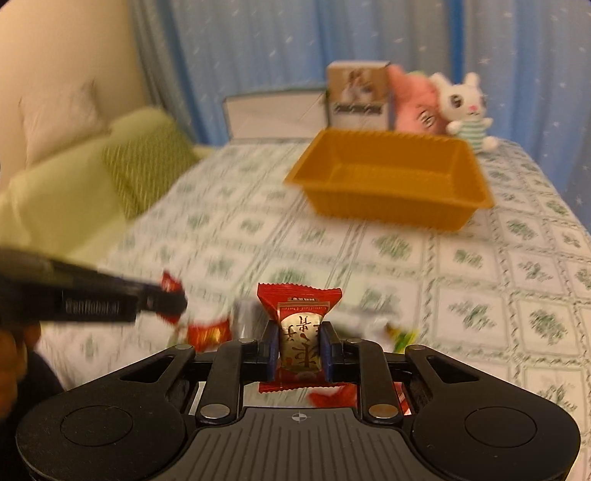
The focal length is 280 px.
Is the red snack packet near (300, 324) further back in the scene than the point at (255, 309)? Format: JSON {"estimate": false}
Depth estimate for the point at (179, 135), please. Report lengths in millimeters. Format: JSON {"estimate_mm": 1282}
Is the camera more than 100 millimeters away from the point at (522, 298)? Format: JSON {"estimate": true}
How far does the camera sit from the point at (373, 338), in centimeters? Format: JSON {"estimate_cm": 22.9}
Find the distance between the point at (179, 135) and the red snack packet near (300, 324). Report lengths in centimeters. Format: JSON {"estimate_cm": 140.7}
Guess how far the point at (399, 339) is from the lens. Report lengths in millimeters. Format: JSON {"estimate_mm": 226}
